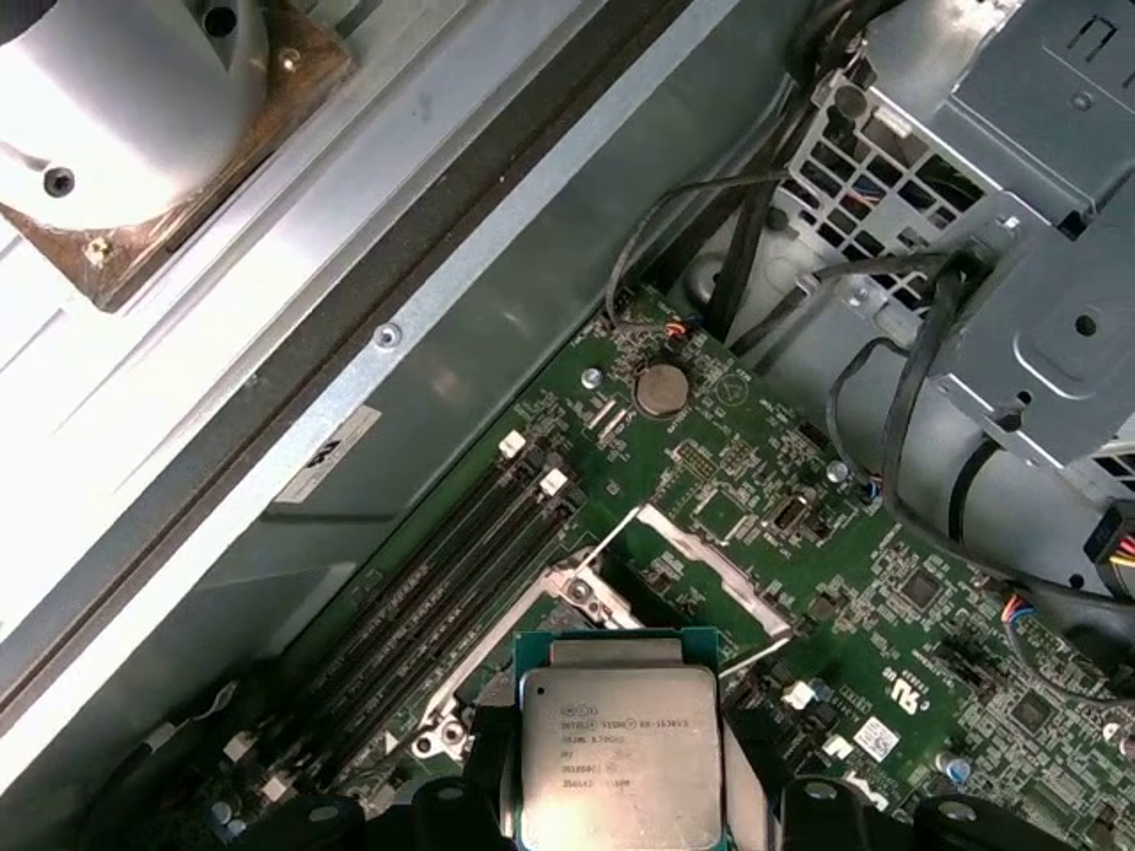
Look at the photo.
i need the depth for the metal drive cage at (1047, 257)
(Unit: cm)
about 19.2 centimeters

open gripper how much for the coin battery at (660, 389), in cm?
about 2.0 centimeters

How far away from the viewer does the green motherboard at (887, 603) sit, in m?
about 0.262 meters

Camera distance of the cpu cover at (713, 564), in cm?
about 26.4 centimeters

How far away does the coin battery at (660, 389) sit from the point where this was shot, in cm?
about 26.9 centimeters

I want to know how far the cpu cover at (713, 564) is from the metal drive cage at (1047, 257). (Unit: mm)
about 144 millimeters

